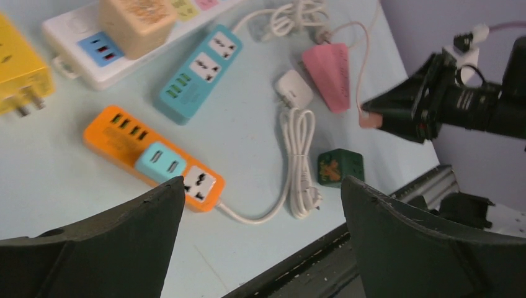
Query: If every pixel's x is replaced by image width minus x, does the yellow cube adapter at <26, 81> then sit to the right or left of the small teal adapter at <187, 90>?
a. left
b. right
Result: b.
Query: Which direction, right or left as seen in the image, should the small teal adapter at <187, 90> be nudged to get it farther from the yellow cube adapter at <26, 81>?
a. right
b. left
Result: a.
